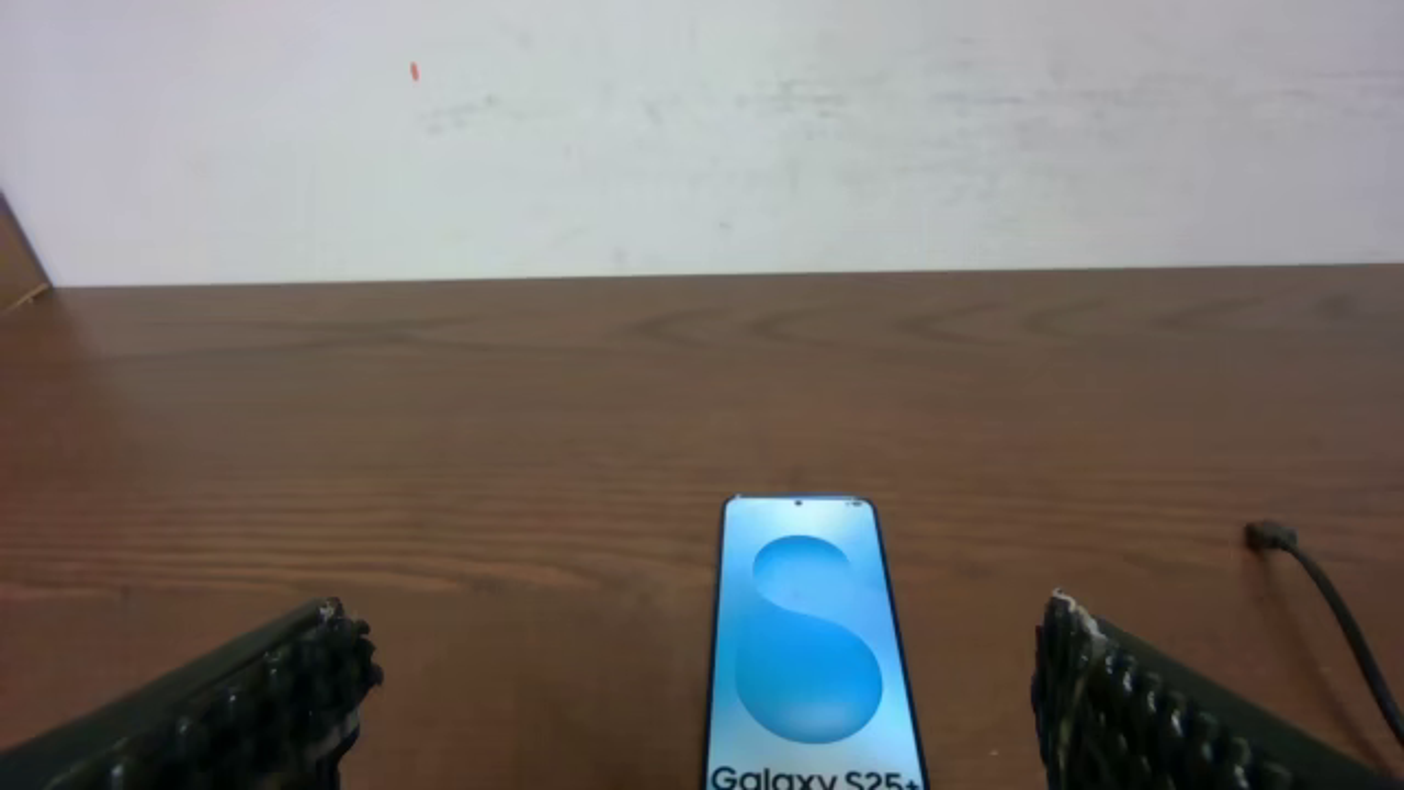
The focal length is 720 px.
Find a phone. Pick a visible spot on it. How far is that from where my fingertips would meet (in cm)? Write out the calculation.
Where the fingertips would meet: at (700, 648), depth ≈ 9.5 cm
Phone: at (812, 714), depth ≈ 25.4 cm
Ahead = object depth - fingertip depth = 25.4 - 9.5 = 15.9 cm
Right of the fingertips ≈ 3.8 cm
Down from the fingertips ≈ 8.0 cm
Distance = sqrt(ahead^2 + right^2 + down^2) = sqrt(15.9^2 + 3.8^2 + 8.0^2) = 18.2 cm
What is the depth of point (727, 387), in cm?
45.7
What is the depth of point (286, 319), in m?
0.552
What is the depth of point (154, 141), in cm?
54.3
